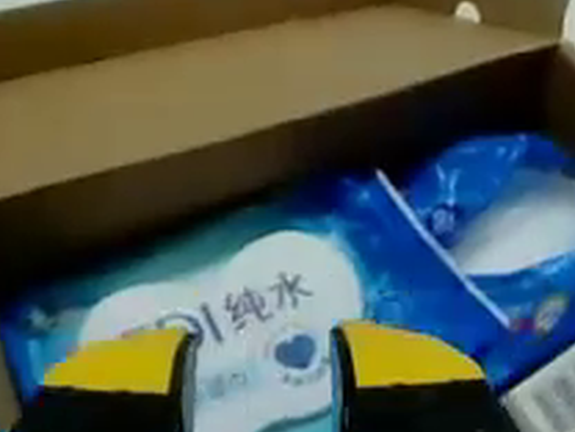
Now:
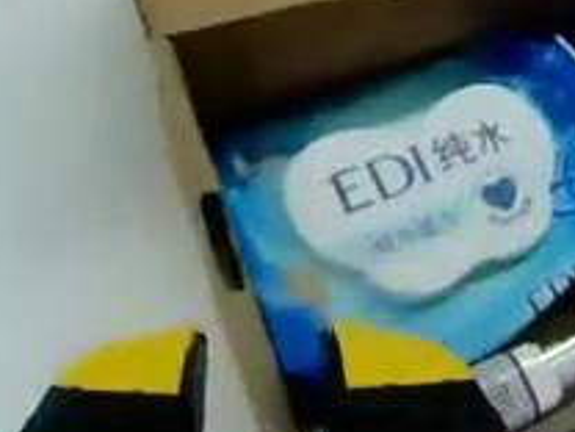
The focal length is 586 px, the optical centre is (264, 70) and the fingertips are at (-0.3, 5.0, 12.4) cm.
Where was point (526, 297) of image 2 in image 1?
out of view
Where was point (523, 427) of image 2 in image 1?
out of view
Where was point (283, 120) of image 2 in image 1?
[76, 276]
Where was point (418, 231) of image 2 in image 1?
[207, 393]
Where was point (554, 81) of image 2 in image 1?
[369, 224]
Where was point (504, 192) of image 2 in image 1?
[300, 350]
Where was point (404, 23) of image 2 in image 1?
[210, 170]
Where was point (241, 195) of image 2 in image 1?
[40, 346]
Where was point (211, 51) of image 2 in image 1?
[2, 211]
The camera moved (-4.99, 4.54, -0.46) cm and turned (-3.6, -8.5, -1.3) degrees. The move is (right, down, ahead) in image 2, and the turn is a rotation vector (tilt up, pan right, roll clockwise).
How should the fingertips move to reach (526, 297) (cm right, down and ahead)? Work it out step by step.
Match in image 1: out of view, so can't triangulate
Estimated depth ≈ 18.2 cm
Right of the camera ≈ 9.3 cm
Down from the camera ≈ 8.1 cm
Offset = (right, down, depth) - fingertips = (9.3, 8.1, 18.2) - (-0.3, 5.0, 12.4) = (9.6, 3.1, 5.8) cm
If I closed now, would that point be between the fingertips? no
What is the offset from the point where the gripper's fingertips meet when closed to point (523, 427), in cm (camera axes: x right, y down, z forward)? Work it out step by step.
Match in image 1: out of view, so can't triangulate
Estimated depth ≈ 15.3 cm
Right of the camera ≈ 8.6 cm
Down from the camera ≈ 11.8 cm
Offset = (right, down, depth) - fingertips = (8.6, 11.8, 15.3) - (-0.3, 5.0, 12.4) = (8.9, 6.8, 2.9) cm
If I closed now, would that point be between the fingertips? no
